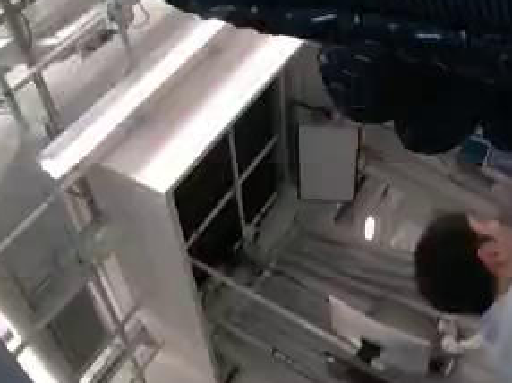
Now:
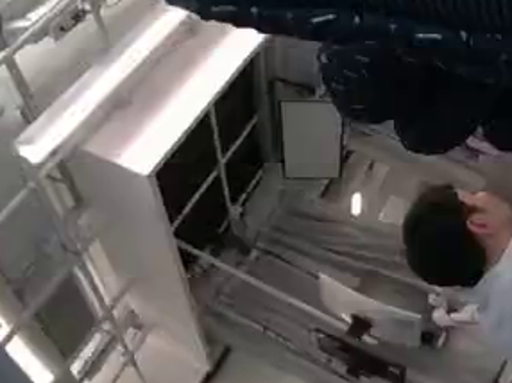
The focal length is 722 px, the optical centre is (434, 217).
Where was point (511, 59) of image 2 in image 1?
on the gripper
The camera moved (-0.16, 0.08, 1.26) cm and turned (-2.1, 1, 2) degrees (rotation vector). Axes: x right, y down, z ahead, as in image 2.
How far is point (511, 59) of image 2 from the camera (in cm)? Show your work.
Same point in image 1: it moves with the camera, so can't triangulate
Depth ≈ 7.5 cm
